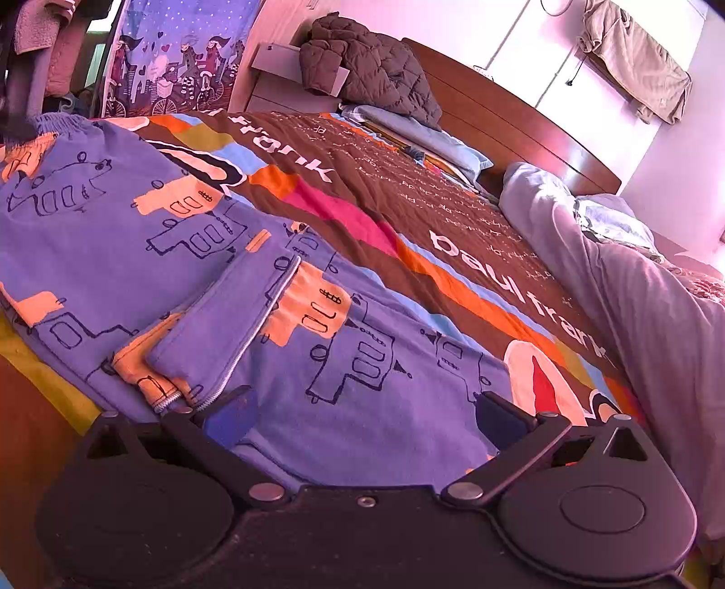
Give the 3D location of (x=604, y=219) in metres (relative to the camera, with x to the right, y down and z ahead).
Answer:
(0.964, -0.380, 1.096)

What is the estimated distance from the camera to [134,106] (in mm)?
606

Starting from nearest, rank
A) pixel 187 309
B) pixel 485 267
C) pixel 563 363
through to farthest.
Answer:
pixel 187 309, pixel 563 363, pixel 485 267

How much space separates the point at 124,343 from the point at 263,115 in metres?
0.602

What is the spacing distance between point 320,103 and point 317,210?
113.8 centimetres

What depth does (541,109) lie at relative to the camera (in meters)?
1.429

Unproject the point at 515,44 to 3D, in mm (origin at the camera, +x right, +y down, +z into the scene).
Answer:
(798, -1445, 1267)

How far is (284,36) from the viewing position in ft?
3.696

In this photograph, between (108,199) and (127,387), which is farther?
(108,199)

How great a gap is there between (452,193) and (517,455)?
98.2 centimetres

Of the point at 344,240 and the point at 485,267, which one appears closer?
the point at 344,240

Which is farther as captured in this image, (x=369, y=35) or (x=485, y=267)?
(x=369, y=35)

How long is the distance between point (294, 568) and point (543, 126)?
1956 millimetres

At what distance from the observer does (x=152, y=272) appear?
16.3 cm

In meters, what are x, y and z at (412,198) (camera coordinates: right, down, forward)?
(0.088, -0.224, 0.634)

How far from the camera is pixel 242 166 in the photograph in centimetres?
35.9

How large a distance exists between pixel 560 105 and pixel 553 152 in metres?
0.312

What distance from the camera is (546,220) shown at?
2.816 feet

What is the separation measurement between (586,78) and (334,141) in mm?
1677

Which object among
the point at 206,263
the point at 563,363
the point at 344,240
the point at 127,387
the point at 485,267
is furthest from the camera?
the point at 485,267

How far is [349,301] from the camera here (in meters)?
0.237

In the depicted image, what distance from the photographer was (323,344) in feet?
0.634

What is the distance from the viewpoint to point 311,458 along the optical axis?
134 millimetres
